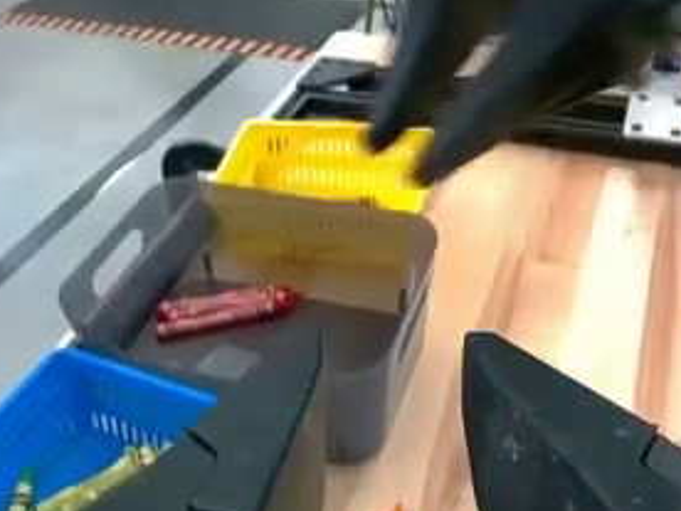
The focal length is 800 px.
[request] camera to the surface at (593, 151) distance pls
Roughly is fine.
[reply] approx. 26 in
[request] Distance of the surface at (40, 114) relative to the surface at (595, 166)? Roughly is fine.
[reply] approx. 89 in
[request] which one is more distant the surface at (132, 62) or the surface at (595, 166)
[reply] the surface at (132, 62)
[request] Check whether the surface at (40, 114) lies at a greater depth than the surface at (208, 499). Answer yes or no.
[reply] yes
[request] Tell me the distance from the viewpoint to the surface at (588, 428). Roughly is fine.
[reply] approx. 3 in
[request] distance the surface at (235, 6) and the surface at (208, 499)
Roughly is fine.
[reply] approx. 127 in
[request] Quick one: depth of the surface at (235, 6)? Roughly is fine.
[reply] approx. 123 in
